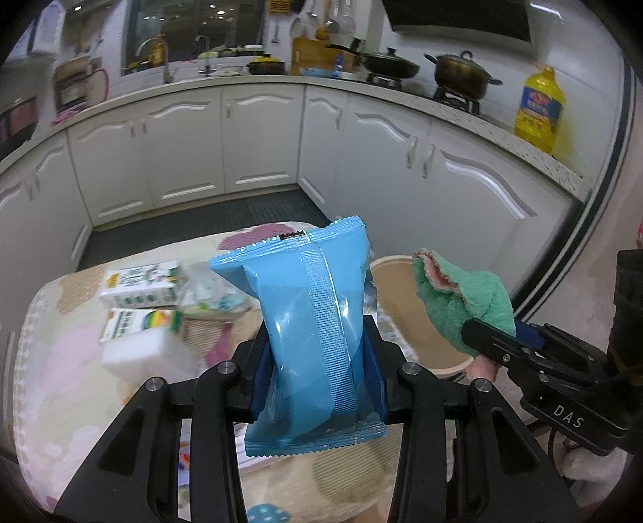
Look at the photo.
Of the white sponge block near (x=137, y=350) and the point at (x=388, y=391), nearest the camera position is the point at (x=388, y=391).
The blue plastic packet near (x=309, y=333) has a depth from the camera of 97 millimeters.
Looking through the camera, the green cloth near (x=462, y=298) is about 141 millimeters away.
